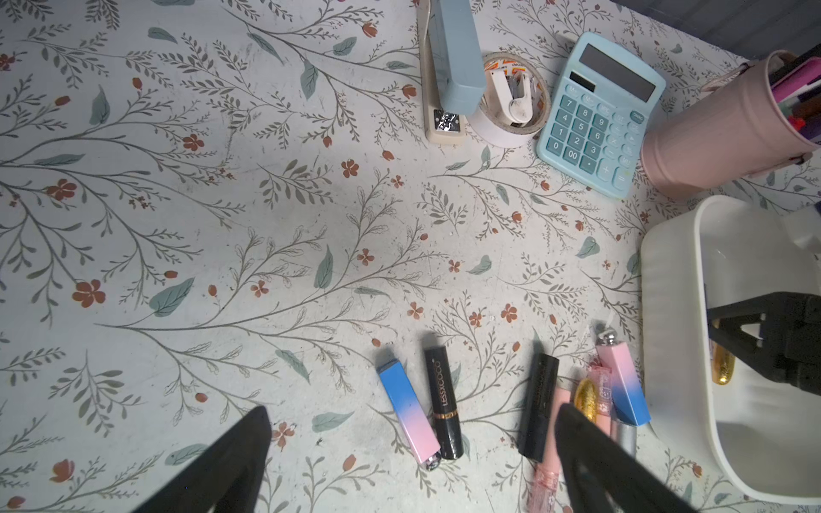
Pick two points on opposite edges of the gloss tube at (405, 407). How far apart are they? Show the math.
Real span ≈ 8.3 cm
Edges: (385, 363), (434, 468)
Apparent span = √((434 − 385)² + (468 − 363)²) = 116 px
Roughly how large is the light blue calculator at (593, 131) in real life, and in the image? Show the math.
Real span ≈ 15.5 cm
Edges: (577, 180), (623, 48)
Apparent span = √((623 − 577)² + (180 − 48)²) = 140 px
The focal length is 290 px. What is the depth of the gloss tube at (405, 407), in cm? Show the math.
Distance from the camera = focal length × real span ÷ apparent span = 290 × 8.3 ÷ 116 = 20.8 cm
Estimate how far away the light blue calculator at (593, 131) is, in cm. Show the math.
Distance from the camera = focal length × real span ÷ apparent span = 290 × 15.5 ÷ 140 = 32.1 cm
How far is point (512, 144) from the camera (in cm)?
30.4
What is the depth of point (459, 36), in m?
0.249
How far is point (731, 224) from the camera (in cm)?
31.4
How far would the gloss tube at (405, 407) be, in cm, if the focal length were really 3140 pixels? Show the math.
Distance from the camera = focal length × real span ÷ apparent span = 3140 × 8.3 ÷ 116 = 224.7 cm
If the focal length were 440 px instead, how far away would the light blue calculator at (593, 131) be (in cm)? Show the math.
Distance from the camera = focal length × real span ÷ apparent span = 440 × 15.5 ÷ 140 = 48.7 cm
